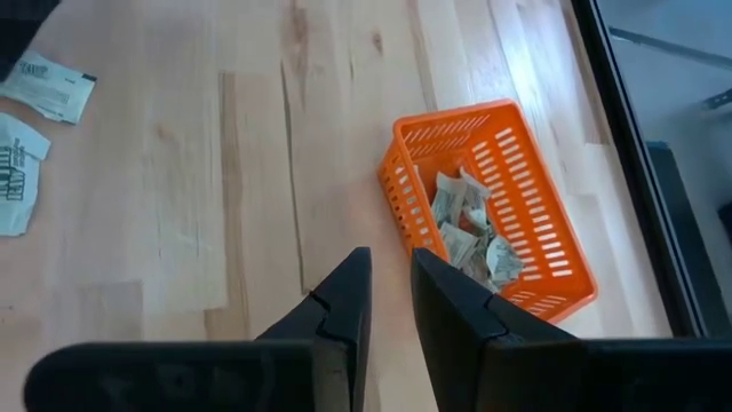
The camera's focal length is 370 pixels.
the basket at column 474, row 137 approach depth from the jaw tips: 20.6 centimeters
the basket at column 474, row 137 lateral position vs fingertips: 7.9 centimeters to the right
